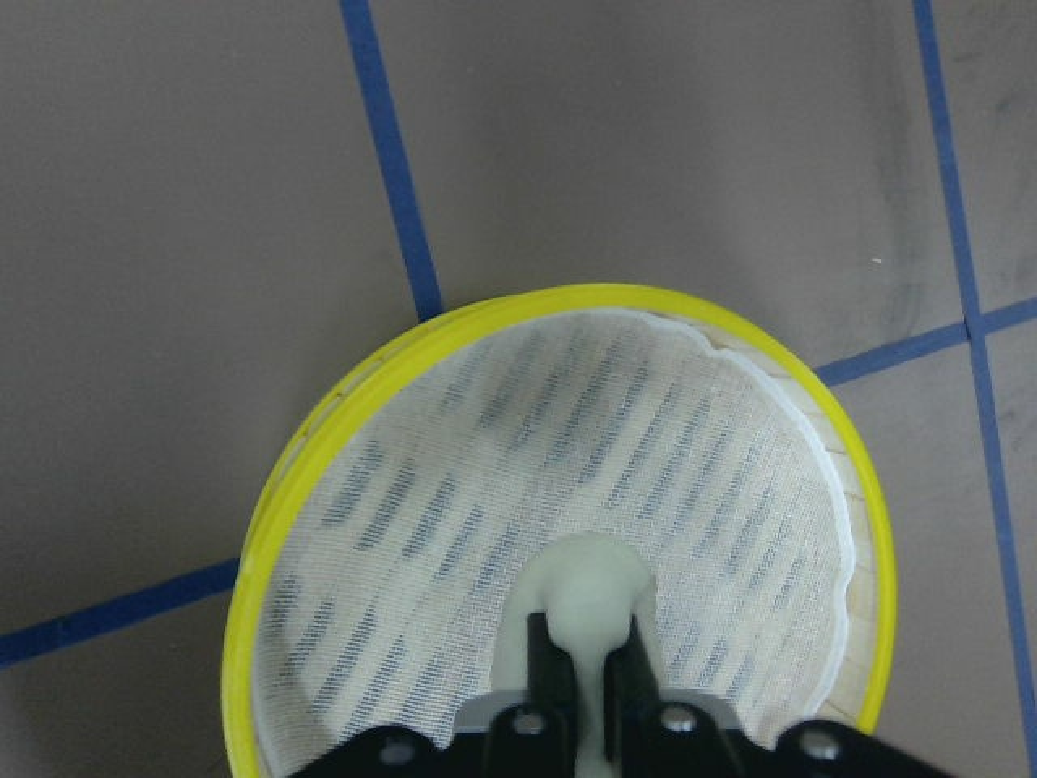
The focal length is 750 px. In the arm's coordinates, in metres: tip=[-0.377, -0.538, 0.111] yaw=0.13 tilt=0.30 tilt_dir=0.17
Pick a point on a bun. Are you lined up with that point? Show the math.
Bun: at (592, 587)
Spot straight below the gripper: (488, 552)
Gap right in the image ≈ 0.002 m
Gap up in the image ≈ 0.017 m (as if seen from straight overhead; perspective puts the point's pixel below the landing spot)
Image right, in the arm's axes = (cos(yaw), sin(yaw)) = (cos(0.13), sin(0.13)) = (0.992, 0.130)
Image up, in the arm's axes = (-sin(yaw), cos(yaw)) = (-0.130, 0.992)
Move = gap right × image right + gap up × image up = 0.002 × (0.992, 0.130) + 0.017 × (-0.130, 0.992) = (0.000, 0.017) m
Goal = tip + move = (-0.377, -0.538) + (0.000, 0.017) = (-0.377, -0.521) m
Distance to move = √(0.000² + 0.017²) = 0.017 m
Lined up (within 0.02 m)? 0.017 < 0.02, so yes
